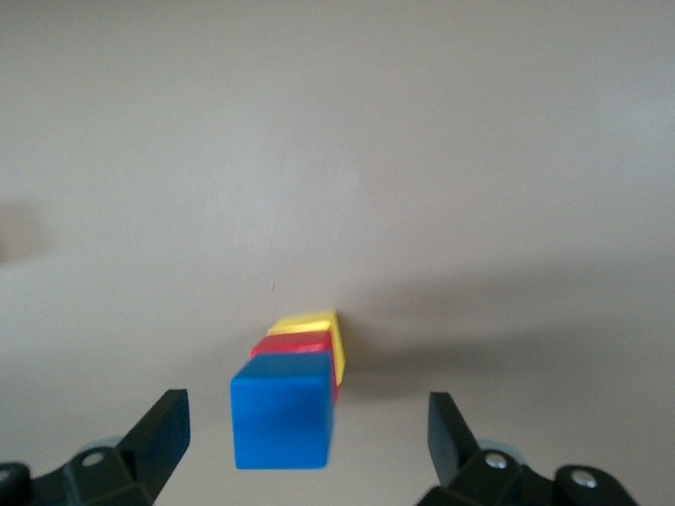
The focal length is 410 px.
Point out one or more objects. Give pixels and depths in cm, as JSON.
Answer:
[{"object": "blue cube", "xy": [284, 423], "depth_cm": 20.4}, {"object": "yellow cube", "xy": [312, 325], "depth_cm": 31.3}, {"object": "red cube", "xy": [297, 347], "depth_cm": 25.3}]

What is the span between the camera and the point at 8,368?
36.9cm

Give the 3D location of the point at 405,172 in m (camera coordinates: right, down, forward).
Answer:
(0.054, -0.068, 0.338)

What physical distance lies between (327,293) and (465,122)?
18.1 centimetres

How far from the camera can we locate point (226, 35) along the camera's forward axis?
339 mm

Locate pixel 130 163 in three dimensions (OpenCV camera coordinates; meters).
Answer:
(-0.182, -0.079, 0.351)

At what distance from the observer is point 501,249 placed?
33.7 centimetres

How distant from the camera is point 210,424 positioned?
14.20 inches

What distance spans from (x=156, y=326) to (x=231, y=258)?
9.1cm

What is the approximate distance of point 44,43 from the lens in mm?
349

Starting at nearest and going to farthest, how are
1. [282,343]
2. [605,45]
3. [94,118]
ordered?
[282,343]
[605,45]
[94,118]

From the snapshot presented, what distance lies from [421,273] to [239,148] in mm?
186

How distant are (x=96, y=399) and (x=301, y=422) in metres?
0.26

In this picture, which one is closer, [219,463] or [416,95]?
[416,95]

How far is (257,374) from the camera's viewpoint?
21.1 centimetres

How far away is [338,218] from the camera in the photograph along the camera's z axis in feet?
1.12

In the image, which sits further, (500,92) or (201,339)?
(201,339)

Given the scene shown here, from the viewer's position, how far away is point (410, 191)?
13.32 inches
